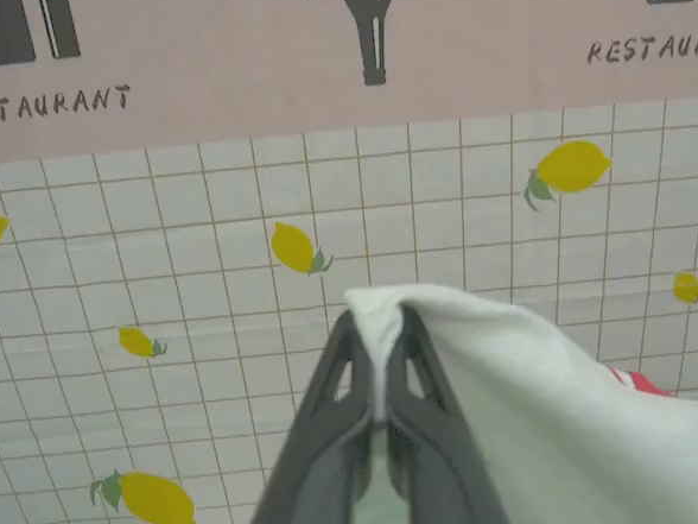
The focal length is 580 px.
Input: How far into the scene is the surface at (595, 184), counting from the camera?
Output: 577 mm
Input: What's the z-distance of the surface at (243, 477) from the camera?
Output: 679 mm
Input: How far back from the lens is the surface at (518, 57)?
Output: 535 mm
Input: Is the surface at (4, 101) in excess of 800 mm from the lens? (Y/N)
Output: N
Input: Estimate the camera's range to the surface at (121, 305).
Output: 599 mm
